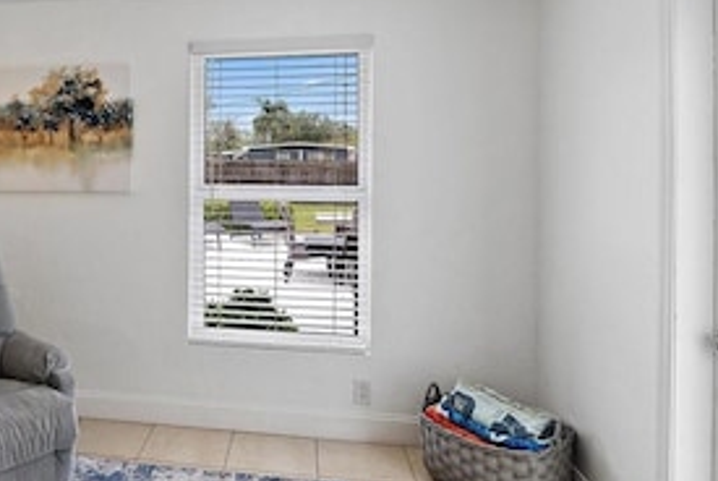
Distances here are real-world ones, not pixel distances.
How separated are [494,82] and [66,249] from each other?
233 centimetres

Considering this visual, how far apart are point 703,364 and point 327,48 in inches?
75.3

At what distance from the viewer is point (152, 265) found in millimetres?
3351

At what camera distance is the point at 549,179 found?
326 centimetres

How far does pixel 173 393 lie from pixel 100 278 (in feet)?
2.33

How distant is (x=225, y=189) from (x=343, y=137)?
25.6 inches

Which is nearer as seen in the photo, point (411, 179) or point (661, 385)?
point (661, 385)

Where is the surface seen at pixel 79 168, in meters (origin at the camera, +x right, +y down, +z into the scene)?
(-1.49, -0.37, 3.24)

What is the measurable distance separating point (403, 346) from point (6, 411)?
1.87m

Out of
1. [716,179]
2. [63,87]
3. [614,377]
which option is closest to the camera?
[716,179]

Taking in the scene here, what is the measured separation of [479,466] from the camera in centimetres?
294

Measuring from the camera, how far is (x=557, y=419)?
3.14m

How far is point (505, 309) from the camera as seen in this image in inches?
136

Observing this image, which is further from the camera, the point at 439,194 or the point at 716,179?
the point at 439,194

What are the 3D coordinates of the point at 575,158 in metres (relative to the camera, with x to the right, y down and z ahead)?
(0.81, -0.36, 2.96)

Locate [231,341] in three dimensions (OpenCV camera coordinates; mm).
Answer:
(-686, 506, 3410)

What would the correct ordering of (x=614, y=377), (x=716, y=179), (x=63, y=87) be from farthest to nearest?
(x=63, y=87) > (x=614, y=377) > (x=716, y=179)

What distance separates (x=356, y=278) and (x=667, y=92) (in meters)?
1.63

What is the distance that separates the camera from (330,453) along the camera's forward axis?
3.33 metres

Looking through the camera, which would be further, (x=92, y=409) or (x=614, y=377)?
(x=92, y=409)

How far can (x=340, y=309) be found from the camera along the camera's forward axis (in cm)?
343

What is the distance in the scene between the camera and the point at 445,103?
3308 mm

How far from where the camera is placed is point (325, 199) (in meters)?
3.35
